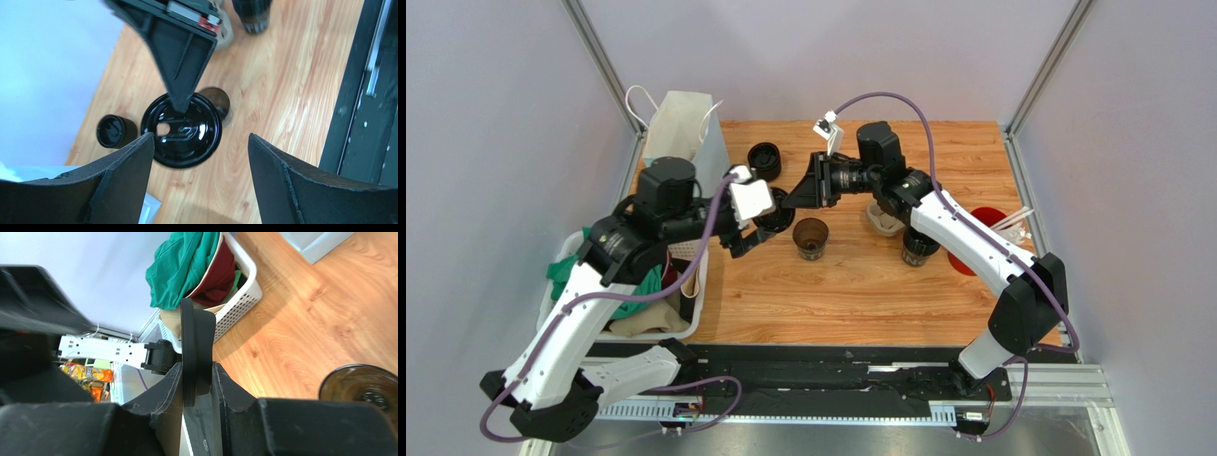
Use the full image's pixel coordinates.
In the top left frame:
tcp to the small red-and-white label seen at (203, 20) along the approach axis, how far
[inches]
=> About 3.7 in
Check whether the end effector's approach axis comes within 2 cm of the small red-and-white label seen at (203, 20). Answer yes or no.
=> No
